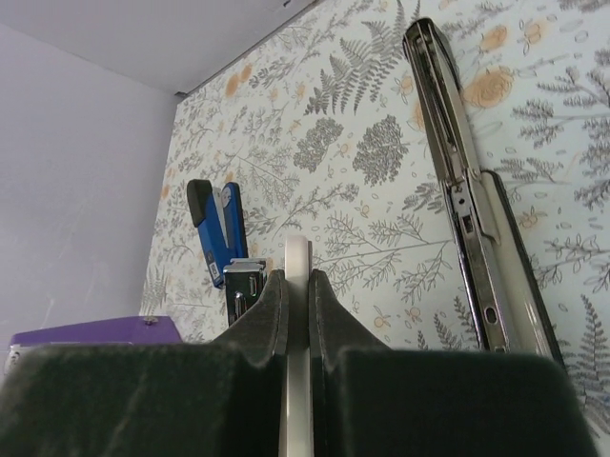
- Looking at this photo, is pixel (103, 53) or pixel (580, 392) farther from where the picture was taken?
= pixel (103, 53)
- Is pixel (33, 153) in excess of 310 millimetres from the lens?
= yes
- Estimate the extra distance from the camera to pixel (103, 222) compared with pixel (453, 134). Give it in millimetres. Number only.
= 465
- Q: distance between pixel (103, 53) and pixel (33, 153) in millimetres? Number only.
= 219
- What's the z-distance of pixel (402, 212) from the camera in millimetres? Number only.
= 298
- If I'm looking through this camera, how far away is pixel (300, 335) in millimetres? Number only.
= 118
